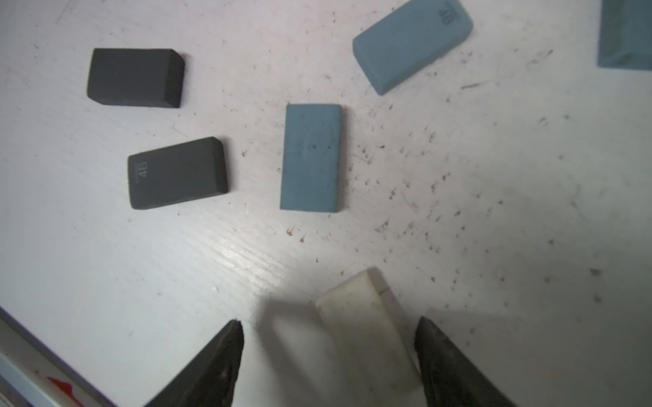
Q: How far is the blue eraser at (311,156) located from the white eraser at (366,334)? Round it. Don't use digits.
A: Three inches.
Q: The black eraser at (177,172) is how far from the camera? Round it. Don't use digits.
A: Four inches.
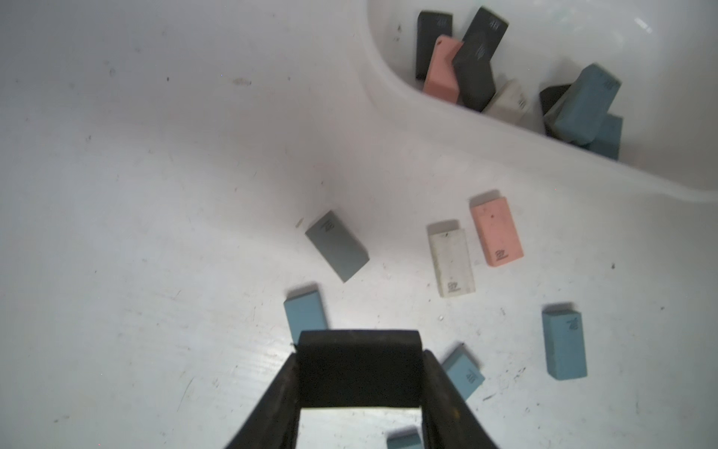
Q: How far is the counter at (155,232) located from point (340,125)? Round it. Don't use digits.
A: Six inches.
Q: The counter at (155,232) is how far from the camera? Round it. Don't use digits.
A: Seven inches.
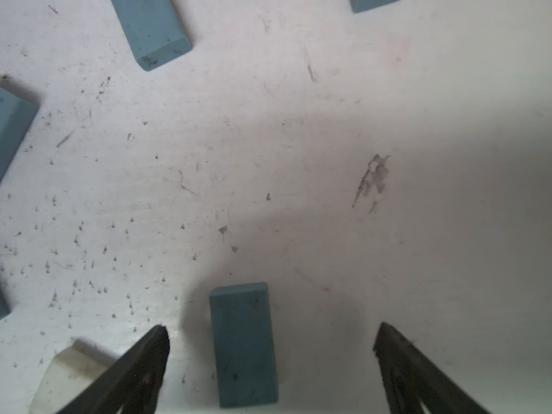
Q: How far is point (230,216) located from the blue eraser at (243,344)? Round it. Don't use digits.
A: Two inches.
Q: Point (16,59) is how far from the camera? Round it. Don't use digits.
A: Four inches.
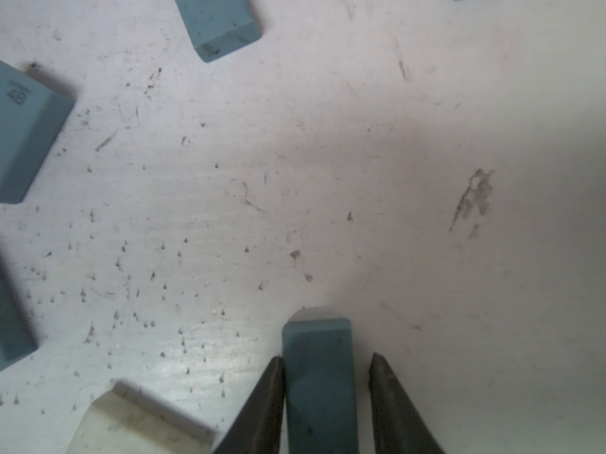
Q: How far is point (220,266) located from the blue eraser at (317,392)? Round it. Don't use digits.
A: Two inches.
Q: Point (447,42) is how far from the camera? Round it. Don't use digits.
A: Four inches.
